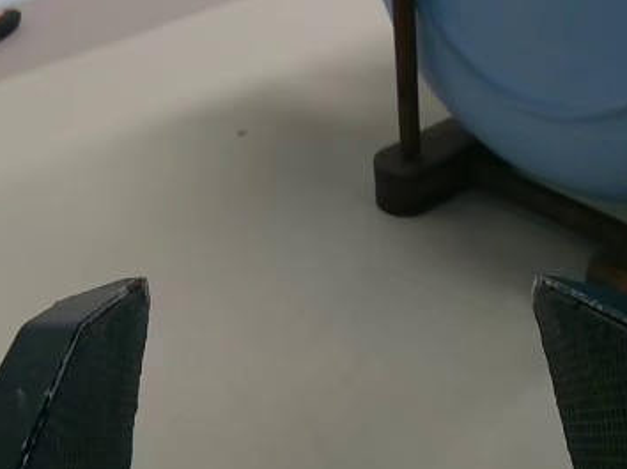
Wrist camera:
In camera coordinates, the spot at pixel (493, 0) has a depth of 20.6 centimeters.
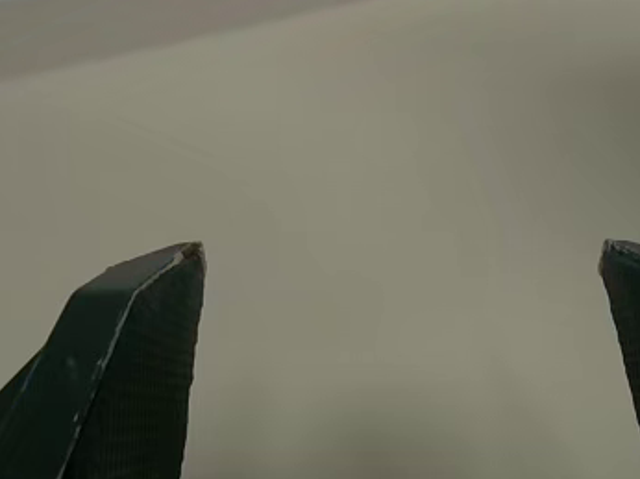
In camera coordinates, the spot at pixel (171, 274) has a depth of 8.9 centimeters.
